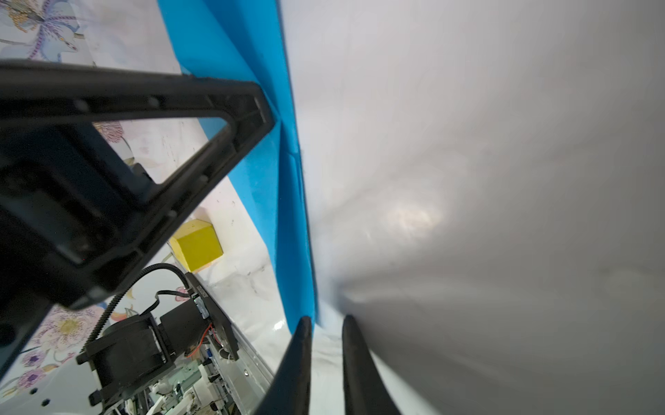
From where the picture was taken, the surface at (76, 381) is about 265 mm away.
Relative to the surface at (508, 354), the surface at (310, 309) is further back by 58 mm.
The vector from the surface at (310, 309) to the surface at (339, 216) has a length of 55 mm.
The surface at (391, 163) is at a depth of 58 mm.
Judging by eye, the surface at (356, 339) is 77 mm from the camera.
